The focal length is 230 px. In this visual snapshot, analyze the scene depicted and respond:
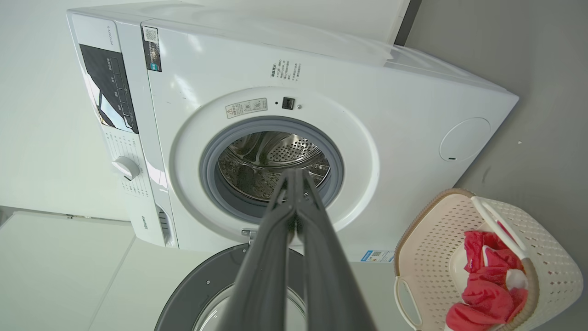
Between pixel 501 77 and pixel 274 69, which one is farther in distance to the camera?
pixel 501 77

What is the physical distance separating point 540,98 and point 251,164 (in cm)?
88.6

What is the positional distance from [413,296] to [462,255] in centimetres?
16.1

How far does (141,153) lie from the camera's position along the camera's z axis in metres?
0.487

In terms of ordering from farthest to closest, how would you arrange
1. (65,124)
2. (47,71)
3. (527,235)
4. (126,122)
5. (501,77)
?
(65,124) → (47,71) → (501,77) → (126,122) → (527,235)

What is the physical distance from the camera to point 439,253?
1.885 ft

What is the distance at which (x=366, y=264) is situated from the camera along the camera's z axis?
1022 mm

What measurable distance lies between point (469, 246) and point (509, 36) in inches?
19.36

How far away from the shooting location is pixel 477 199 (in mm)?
377

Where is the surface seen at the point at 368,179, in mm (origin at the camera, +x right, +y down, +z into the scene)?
(189, 37, 560)

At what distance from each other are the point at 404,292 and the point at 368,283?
1.623ft

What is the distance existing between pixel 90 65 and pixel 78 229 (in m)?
1.503

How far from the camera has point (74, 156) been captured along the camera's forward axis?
1166 mm

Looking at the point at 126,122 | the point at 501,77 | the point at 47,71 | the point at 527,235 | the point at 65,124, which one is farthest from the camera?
the point at 65,124

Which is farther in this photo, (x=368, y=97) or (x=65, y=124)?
(x=65, y=124)

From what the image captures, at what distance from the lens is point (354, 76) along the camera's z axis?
392 millimetres

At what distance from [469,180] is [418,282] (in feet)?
0.943

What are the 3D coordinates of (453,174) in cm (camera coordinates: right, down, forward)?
(39.6, 2.4, 54.9)

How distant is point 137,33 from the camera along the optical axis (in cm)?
35.0

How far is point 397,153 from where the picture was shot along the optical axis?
1.634ft

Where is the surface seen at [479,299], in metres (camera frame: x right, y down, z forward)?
(0.302, 0.218, 0.351)

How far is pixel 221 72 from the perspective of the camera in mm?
379

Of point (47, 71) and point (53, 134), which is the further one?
point (53, 134)
